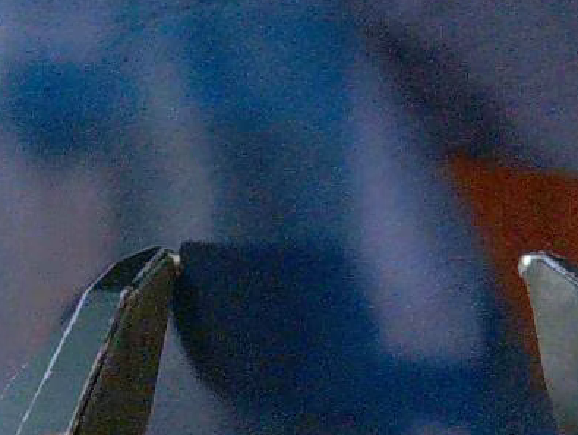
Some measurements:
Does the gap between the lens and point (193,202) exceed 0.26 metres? no
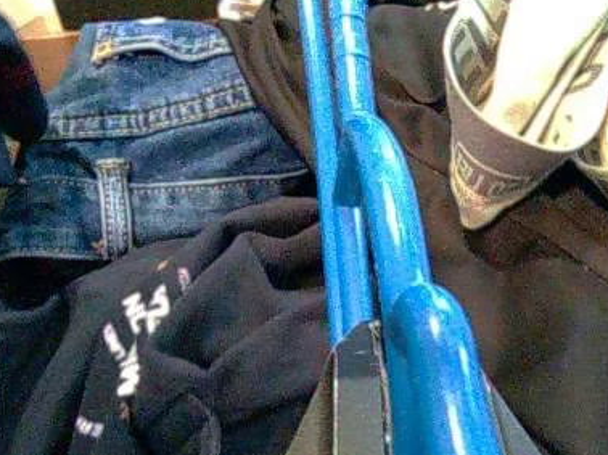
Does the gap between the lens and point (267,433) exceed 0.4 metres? no
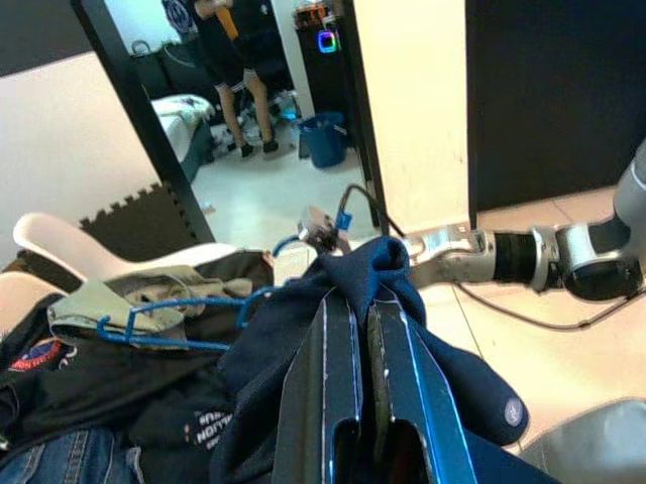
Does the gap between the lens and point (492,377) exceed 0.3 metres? no
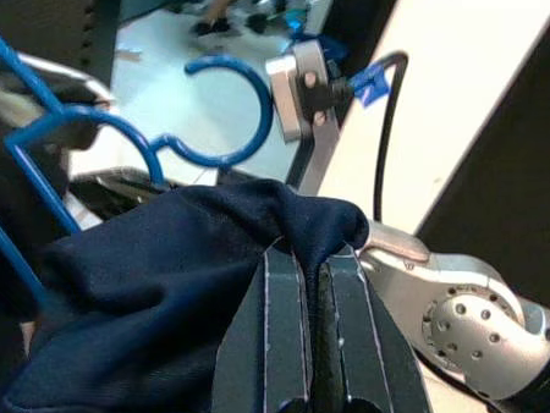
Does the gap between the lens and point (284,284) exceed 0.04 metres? yes
